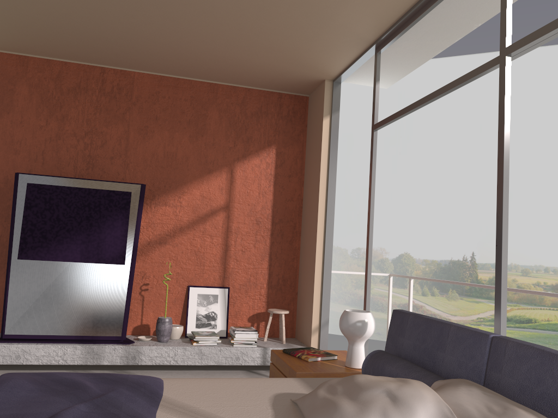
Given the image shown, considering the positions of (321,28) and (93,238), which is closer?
(321,28)

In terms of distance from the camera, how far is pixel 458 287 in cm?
2024

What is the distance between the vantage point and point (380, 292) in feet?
70.8

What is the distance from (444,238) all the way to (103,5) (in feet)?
62.4

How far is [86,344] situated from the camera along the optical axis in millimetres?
4551

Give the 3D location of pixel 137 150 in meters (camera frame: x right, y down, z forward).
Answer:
(-1.56, -0.64, 5.30)

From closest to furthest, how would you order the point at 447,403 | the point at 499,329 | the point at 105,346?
the point at 447,403 < the point at 499,329 < the point at 105,346

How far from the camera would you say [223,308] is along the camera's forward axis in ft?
17.5

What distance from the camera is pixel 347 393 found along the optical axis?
1.85 metres

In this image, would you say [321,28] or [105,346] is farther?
[105,346]

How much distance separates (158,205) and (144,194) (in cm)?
39

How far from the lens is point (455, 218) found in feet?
67.5

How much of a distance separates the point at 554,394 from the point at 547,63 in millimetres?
21763

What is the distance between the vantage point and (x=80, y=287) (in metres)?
4.63

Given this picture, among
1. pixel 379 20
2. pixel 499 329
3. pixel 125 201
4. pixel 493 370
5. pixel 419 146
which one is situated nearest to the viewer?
pixel 493 370

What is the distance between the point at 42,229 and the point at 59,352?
3.83ft

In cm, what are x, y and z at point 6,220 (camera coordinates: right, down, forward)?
(-278, 11, 492)

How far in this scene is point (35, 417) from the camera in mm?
1696

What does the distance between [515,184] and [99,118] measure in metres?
18.6

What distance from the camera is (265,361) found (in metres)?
4.90

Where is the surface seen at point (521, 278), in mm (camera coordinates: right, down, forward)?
(9672, 2796, 19297)

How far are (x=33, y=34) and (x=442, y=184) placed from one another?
1892 cm

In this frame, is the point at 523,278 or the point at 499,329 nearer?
the point at 499,329
